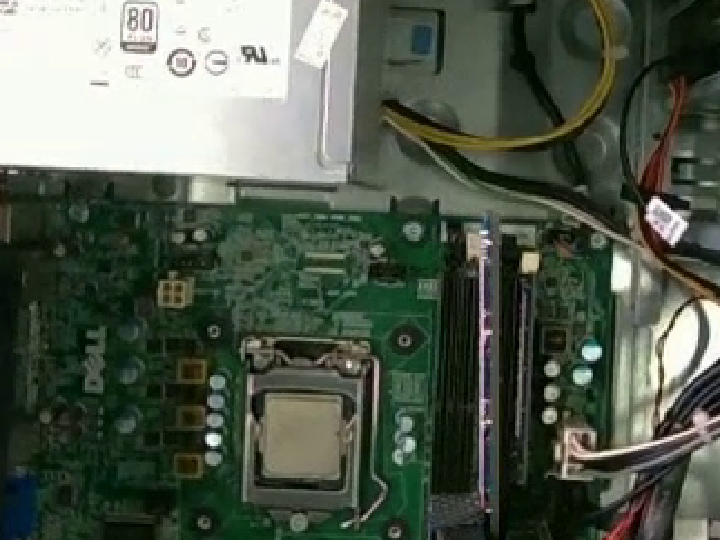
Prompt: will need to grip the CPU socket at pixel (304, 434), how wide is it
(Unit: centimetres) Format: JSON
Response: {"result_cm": 4.4}

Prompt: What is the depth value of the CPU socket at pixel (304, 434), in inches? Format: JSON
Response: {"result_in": 13.4}

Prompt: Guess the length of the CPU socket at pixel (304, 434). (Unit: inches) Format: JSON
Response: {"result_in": 2.6}

